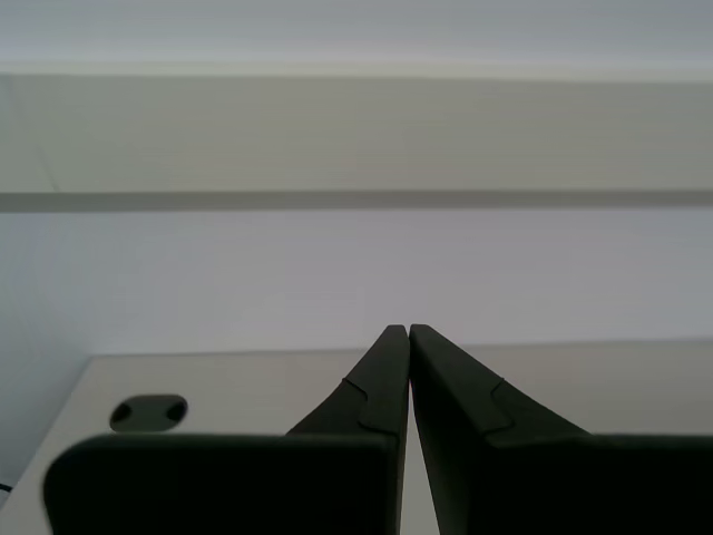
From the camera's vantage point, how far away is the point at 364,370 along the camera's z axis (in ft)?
0.246

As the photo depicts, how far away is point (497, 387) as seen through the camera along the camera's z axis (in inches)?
2.80

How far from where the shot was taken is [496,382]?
0.232 ft

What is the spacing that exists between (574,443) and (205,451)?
1.21 inches

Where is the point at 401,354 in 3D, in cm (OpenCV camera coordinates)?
(0.8, 1.6, 8.4)

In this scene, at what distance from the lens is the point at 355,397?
0.066 metres

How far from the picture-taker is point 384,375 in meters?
0.075

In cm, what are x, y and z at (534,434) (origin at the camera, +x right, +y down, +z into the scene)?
(2.3, 2.1, 5.6)

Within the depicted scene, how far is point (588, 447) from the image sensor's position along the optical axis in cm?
3.5

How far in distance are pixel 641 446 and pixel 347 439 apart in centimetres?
2.3

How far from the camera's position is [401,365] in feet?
0.259

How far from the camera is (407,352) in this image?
86mm

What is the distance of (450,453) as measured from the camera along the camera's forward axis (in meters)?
0.070

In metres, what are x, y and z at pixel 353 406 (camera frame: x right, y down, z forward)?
(-0.001, 0.020, 0.064)
